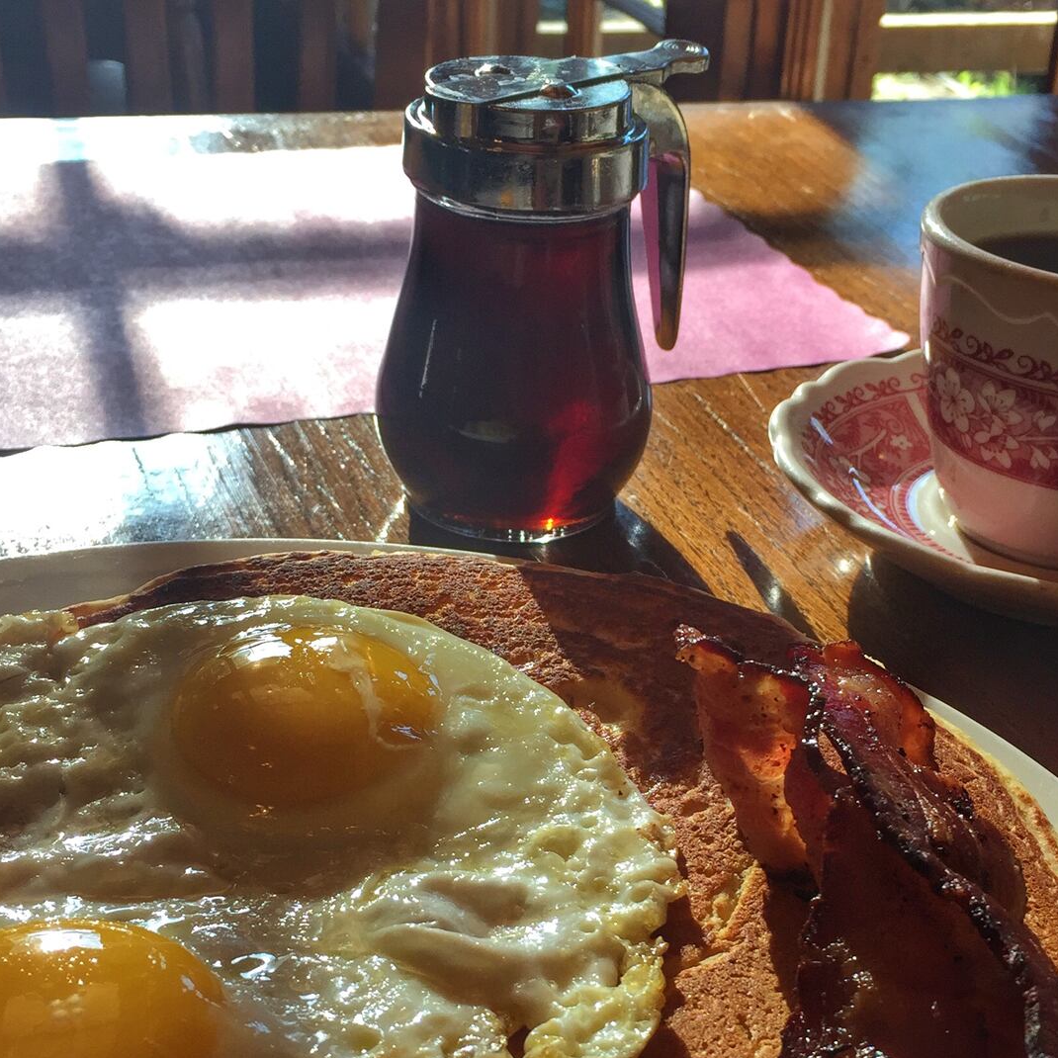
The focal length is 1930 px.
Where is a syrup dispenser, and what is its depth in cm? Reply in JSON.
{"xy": [533, 289], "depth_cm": 49.5}
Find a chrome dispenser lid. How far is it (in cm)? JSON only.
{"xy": [540, 131], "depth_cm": 46.5}
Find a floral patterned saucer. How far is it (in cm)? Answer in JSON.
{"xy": [923, 535], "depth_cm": 54.0}
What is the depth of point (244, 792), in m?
0.42
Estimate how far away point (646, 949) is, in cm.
40.5
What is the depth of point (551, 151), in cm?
46.8
